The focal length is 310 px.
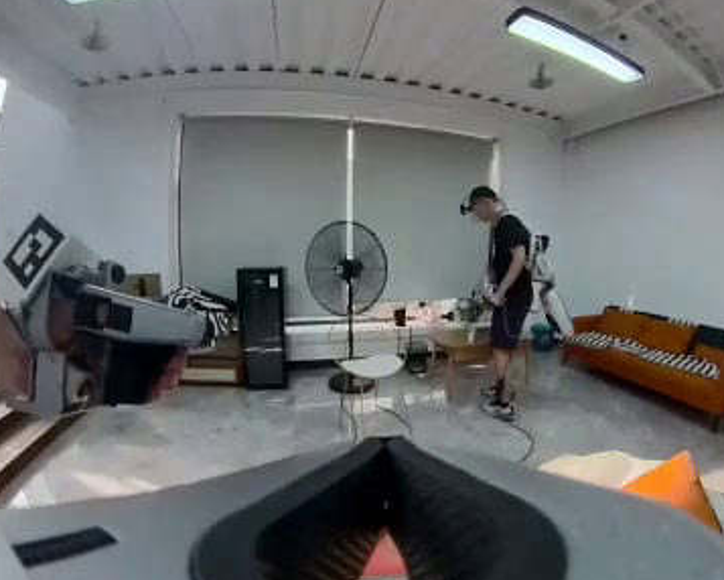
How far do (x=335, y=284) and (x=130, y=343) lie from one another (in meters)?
2.709

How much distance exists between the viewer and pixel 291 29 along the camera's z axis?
1936 mm

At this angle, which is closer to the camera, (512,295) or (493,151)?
(512,295)

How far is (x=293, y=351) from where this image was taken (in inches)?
120.99

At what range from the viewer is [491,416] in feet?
6.788

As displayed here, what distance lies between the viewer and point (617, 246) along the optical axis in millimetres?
2702

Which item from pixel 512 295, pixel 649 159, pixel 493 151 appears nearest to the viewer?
pixel 512 295

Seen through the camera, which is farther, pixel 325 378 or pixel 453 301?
pixel 453 301

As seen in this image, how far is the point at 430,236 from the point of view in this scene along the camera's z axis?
3371mm

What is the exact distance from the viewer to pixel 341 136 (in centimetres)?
306.0

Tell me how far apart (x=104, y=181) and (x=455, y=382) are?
400.8cm

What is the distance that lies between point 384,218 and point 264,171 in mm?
1344

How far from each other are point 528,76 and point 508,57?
388 mm

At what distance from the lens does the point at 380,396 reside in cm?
251.7

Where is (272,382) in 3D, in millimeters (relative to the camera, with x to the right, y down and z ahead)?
(-805, 825, 2646)

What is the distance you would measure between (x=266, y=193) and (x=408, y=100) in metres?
1.745

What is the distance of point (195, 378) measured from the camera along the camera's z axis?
2.616 metres

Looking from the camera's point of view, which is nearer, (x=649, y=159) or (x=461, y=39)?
(x=461, y=39)

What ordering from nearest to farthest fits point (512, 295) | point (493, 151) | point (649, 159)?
1. point (512, 295)
2. point (649, 159)
3. point (493, 151)

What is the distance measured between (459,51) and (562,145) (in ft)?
6.925

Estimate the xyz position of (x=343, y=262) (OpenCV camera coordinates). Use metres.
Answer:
(-0.155, -0.232, 2.579)

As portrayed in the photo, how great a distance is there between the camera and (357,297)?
8.754 ft

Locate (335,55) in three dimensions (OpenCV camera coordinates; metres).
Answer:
(-0.260, -2.082, 2.344)
